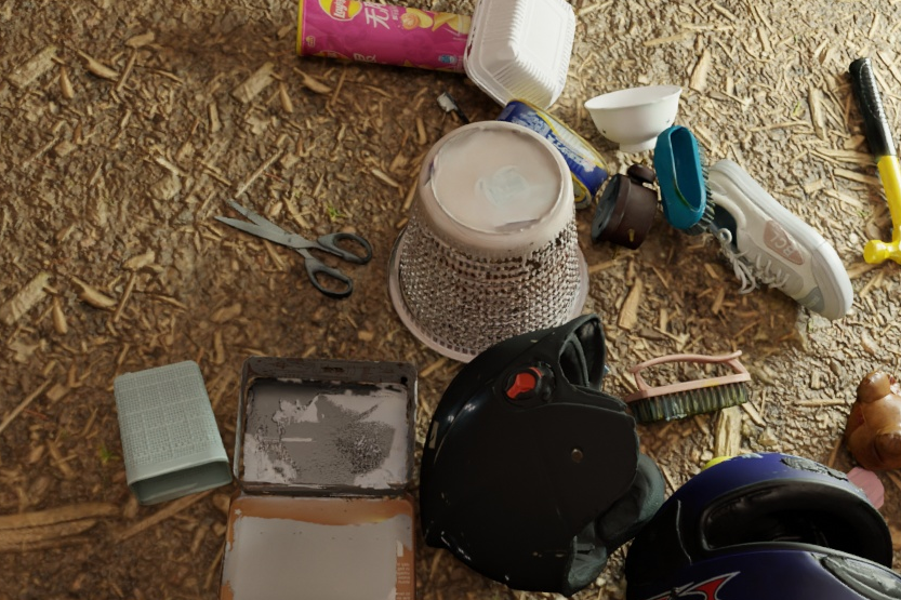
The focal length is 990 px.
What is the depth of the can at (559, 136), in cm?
116.7
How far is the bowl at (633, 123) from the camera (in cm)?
121.4
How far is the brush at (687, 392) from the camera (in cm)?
112.0
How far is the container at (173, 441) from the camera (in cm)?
96.4
